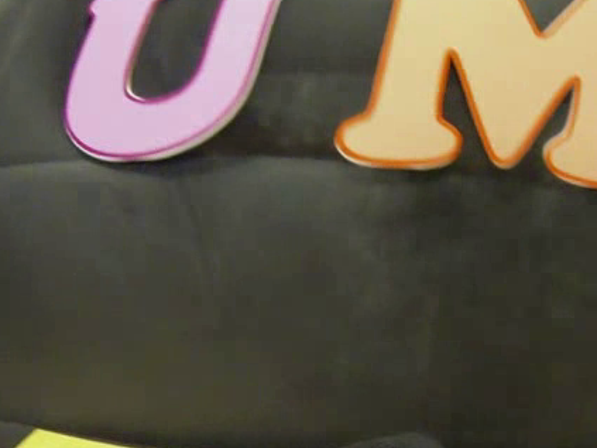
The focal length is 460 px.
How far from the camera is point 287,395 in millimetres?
403

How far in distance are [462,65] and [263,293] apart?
295 mm

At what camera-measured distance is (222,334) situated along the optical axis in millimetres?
413

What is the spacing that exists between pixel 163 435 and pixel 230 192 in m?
0.29

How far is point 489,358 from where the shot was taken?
372 mm

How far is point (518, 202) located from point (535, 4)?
247 mm

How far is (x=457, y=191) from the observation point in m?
0.38

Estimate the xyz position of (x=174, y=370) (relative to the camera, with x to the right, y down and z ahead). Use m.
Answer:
(-0.136, 0.153, 0.425)

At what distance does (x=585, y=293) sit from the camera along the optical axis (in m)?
0.36

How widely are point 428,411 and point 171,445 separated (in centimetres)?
28.8

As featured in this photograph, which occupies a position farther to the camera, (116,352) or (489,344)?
(116,352)

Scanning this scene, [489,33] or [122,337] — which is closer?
[489,33]

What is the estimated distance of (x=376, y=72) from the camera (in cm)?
39.9

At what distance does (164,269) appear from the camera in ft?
1.40

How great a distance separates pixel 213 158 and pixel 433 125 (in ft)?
0.66

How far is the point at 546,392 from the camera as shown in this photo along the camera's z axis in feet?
1.18

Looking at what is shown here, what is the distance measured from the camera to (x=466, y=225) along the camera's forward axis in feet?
1.24

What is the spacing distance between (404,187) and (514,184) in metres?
0.10

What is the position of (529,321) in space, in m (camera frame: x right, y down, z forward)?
(0.215, 0.100, 0.366)

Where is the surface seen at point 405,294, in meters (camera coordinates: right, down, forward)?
(0.096, 0.072, 0.386)

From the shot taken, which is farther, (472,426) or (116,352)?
(116,352)
